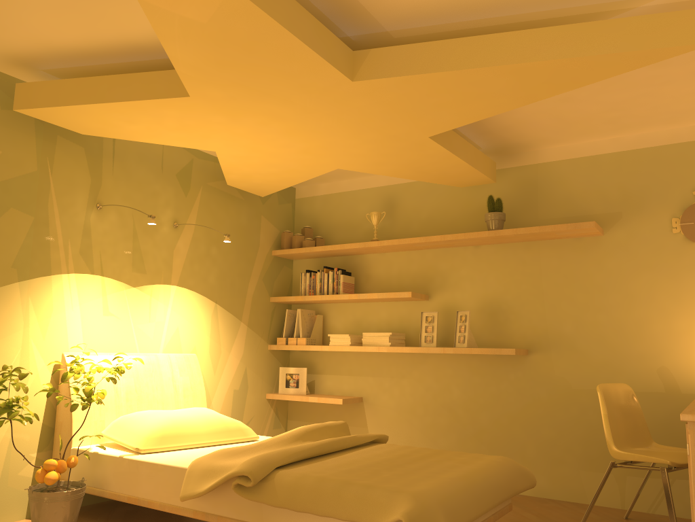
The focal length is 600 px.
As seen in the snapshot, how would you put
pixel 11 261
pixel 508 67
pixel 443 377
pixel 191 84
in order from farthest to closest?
pixel 443 377, pixel 11 261, pixel 191 84, pixel 508 67

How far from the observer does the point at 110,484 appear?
3.06m

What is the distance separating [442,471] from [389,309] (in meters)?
2.26

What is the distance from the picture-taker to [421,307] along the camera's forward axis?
4.67 meters

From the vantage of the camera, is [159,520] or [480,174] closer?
[159,520]

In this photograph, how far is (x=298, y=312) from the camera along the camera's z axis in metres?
4.97

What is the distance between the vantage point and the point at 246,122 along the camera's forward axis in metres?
3.28

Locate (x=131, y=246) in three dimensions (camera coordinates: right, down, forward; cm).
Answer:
(-142, -10, 394)

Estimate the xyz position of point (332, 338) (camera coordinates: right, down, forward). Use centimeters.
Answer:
(-12, 61, 473)

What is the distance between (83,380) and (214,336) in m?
1.45

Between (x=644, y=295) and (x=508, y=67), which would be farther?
(x=644, y=295)

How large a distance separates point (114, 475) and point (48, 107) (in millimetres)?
1922

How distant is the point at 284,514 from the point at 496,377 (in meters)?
2.25

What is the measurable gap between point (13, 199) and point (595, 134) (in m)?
3.60

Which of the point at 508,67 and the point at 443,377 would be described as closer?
the point at 508,67

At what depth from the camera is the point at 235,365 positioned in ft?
15.4

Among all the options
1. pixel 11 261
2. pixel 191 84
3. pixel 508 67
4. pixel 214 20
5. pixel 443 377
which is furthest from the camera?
pixel 443 377

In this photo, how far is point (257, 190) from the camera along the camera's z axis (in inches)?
184

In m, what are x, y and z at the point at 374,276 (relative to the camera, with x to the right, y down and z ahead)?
(0.23, 0.13, 4.93)

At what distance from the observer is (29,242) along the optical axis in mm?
3365

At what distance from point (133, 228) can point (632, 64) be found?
3.04 m

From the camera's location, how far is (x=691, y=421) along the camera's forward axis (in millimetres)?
2339

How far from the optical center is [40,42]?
2.96 meters
